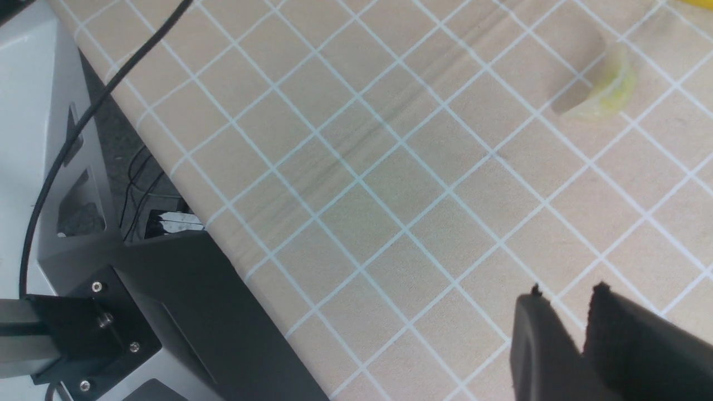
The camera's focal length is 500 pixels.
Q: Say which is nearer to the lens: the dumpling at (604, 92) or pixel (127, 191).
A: the dumpling at (604, 92)
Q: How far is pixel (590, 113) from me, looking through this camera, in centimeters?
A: 33.2 centimeters
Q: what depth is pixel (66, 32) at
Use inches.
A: 17.1 inches
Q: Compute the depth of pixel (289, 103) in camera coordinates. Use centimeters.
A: 37.5 centimeters
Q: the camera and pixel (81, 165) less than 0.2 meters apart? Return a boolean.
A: false
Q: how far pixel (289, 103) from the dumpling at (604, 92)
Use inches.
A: 8.5 inches
